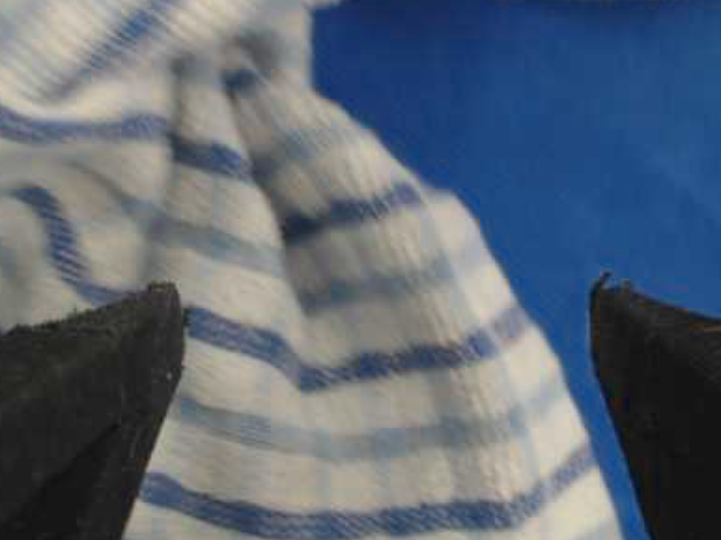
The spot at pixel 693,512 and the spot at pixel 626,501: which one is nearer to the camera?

spot at pixel 693,512

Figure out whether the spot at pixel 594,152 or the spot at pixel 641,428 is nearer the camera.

spot at pixel 641,428

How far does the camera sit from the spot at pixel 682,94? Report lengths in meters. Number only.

0.213

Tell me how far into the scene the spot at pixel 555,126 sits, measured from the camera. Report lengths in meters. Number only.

0.214

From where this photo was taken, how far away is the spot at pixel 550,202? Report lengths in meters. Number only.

0.212

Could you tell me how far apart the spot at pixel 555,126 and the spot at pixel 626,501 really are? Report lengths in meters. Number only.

0.068

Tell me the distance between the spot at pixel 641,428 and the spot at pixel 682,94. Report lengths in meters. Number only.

0.089

